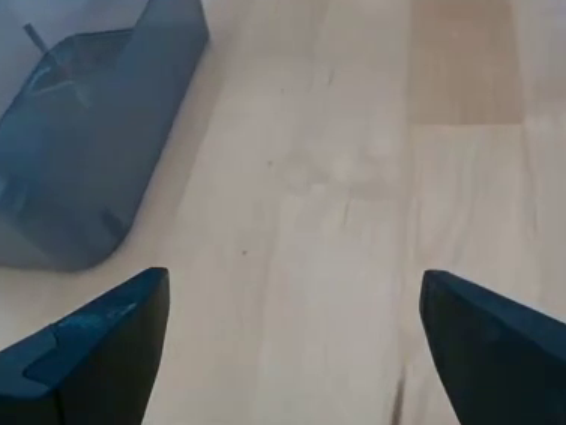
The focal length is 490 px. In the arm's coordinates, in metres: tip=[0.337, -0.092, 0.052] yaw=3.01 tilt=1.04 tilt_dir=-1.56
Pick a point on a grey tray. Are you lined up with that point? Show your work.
Grey tray: at (77, 128)
Spot straight below the gripper: (315, 387)
Offset right in the picture ≈ -0.072 m
Offset up in the picture ≈ 0.079 m
Picture right, in the arm's axes = (cos(yaw), sin(yaw)) = (cos(3.01), sin(3.01)) = (-0.991, 0.131)
Picture up, in the arm's axes = (-sin(yaw), cos(yaw)) = (-0.131, -0.991)
Move = offset right × picture right + offset up × picture up = -0.072 × (-0.991, 0.131) + 0.079 × (-0.131, -0.991) = (0.061, -0.088) m
Goal = tip + move = (0.337, -0.092) + (0.061, -0.088) = (0.398, -0.180) m
Distance to move = √(0.061² + (-0.088)²) = 0.107 m
Lined up (within 0.02 m)? 0.107 ≥ 0.02, so no
